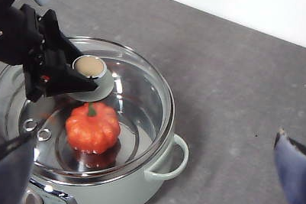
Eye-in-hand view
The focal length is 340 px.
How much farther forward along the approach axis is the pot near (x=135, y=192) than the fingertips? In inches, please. 10.1 in or so.
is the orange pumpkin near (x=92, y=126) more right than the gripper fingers Nope.
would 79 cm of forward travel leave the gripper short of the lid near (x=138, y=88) Nope.
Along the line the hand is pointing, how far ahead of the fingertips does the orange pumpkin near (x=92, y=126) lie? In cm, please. Roughly 32.8 cm ahead of the tips.
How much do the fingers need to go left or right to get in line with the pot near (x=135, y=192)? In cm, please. From here, 2.6 cm to the left.
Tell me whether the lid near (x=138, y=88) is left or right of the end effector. I'd say left.
